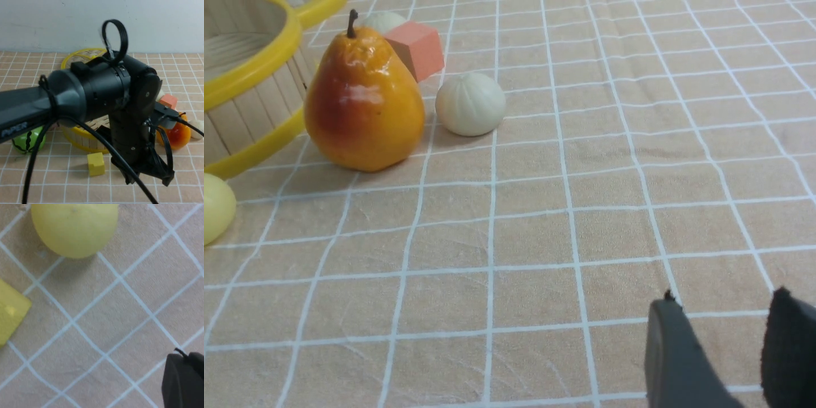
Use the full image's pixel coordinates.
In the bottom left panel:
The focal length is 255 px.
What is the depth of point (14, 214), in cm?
18.7
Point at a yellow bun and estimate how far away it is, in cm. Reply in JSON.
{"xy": [74, 229], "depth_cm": 15.5}
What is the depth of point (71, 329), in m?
0.20
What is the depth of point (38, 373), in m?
0.21
